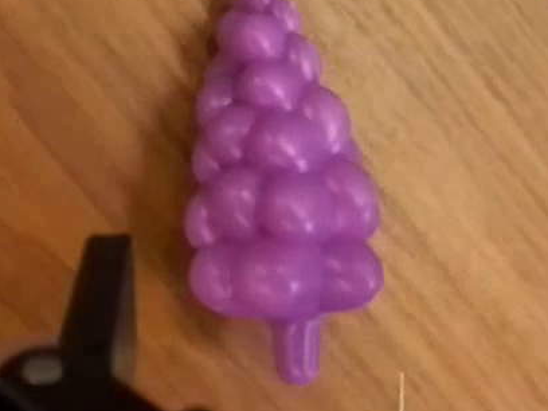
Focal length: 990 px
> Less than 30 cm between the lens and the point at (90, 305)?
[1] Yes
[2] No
[1]
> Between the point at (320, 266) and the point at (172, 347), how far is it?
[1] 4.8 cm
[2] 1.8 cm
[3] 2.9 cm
[1]
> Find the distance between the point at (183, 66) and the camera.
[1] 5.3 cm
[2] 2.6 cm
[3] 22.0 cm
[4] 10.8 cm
[3]
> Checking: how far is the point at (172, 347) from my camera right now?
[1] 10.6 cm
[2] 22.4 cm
[2]
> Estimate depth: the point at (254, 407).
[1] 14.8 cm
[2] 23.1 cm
[2]
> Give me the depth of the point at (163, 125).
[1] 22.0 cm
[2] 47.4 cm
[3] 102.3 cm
[1]
